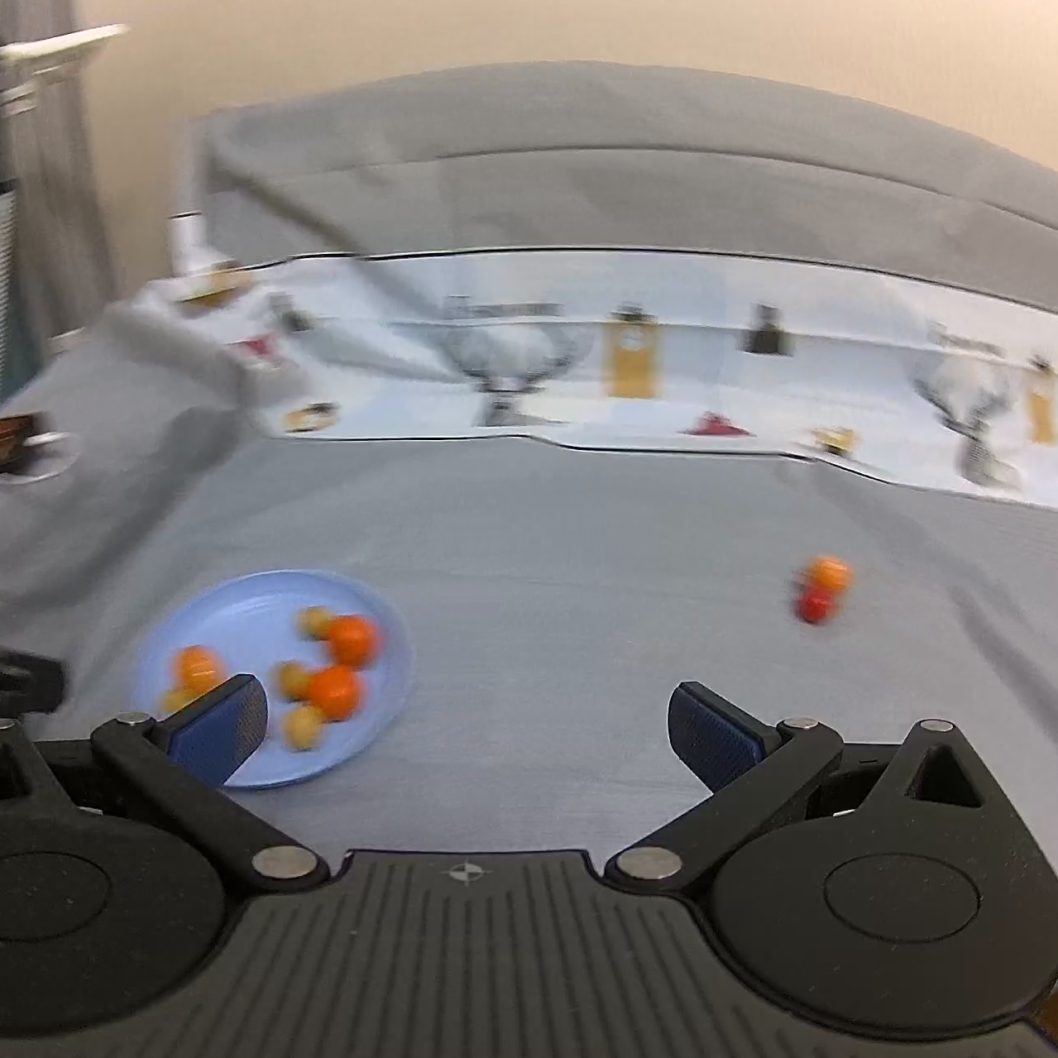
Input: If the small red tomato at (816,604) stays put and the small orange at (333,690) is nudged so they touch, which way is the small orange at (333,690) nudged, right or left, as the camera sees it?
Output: right
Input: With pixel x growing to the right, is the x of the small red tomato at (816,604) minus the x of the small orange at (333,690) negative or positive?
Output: positive
